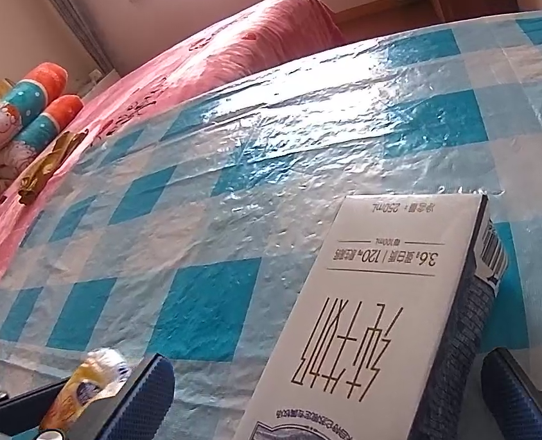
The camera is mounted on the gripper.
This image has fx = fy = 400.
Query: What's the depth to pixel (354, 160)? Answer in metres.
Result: 0.212
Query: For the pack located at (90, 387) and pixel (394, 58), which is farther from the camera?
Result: pixel (394, 58)
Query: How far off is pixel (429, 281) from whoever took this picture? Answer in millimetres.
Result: 100
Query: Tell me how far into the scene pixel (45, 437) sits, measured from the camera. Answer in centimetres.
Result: 6.9
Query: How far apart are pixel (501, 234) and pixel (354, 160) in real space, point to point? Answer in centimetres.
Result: 9.6
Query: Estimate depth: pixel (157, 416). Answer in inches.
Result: 3.9
